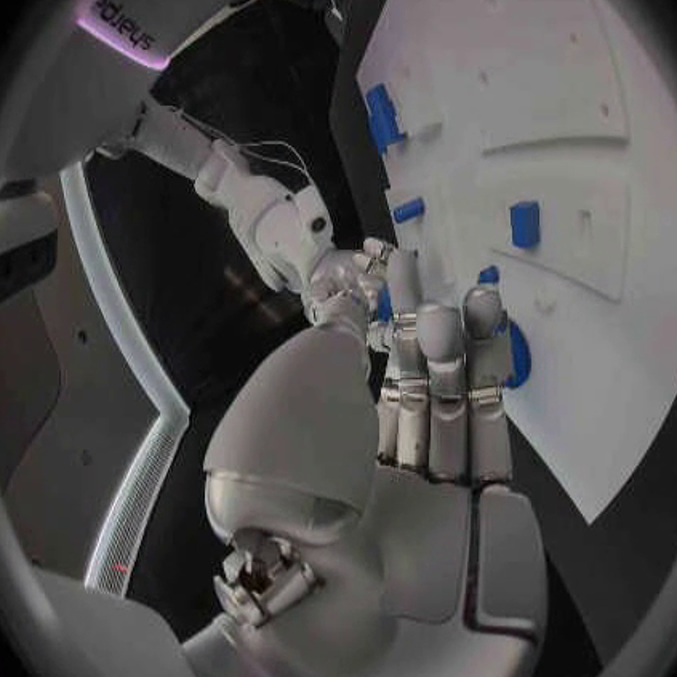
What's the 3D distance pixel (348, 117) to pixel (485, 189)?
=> 0.413 meters
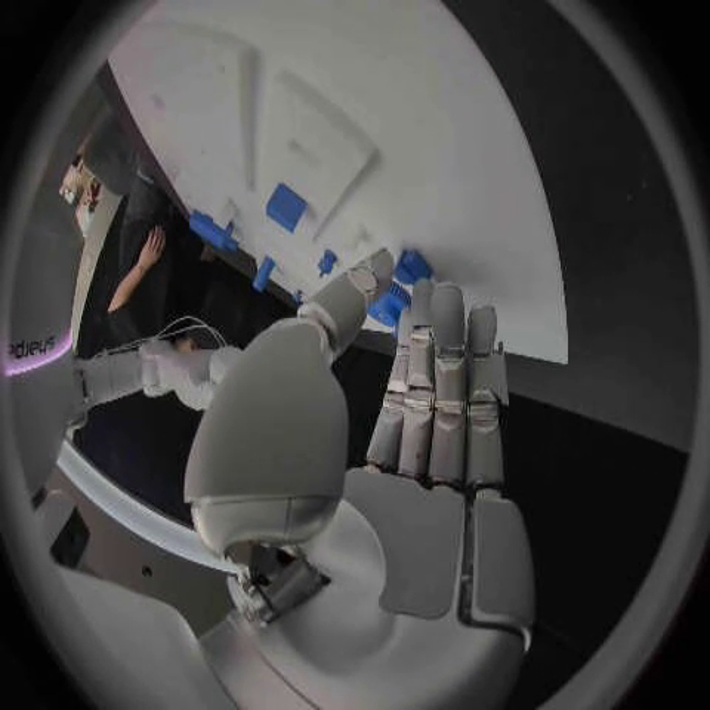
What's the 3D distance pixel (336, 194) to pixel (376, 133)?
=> 0.038 meters
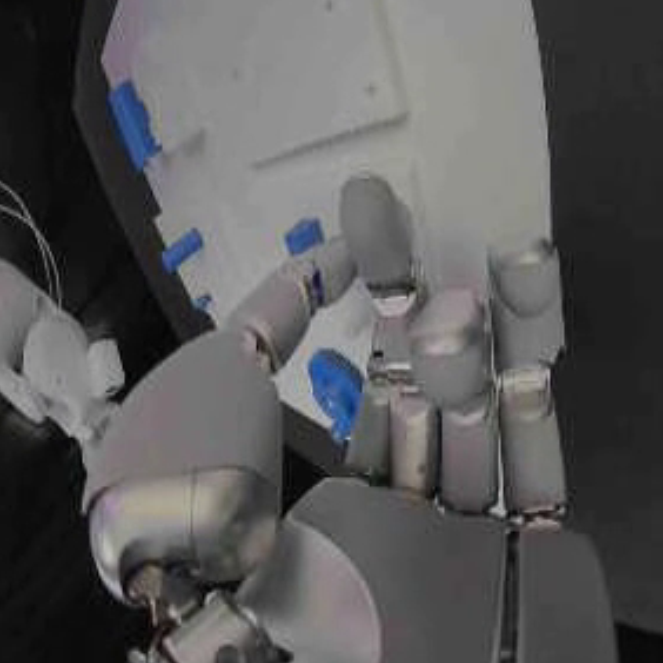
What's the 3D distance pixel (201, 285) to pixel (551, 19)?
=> 0.344 meters
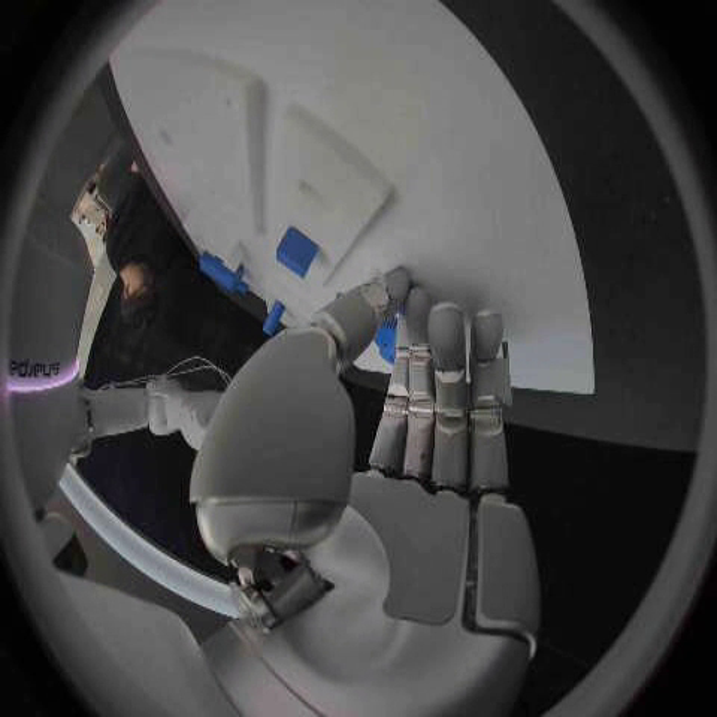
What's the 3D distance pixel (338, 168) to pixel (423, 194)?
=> 0.035 meters
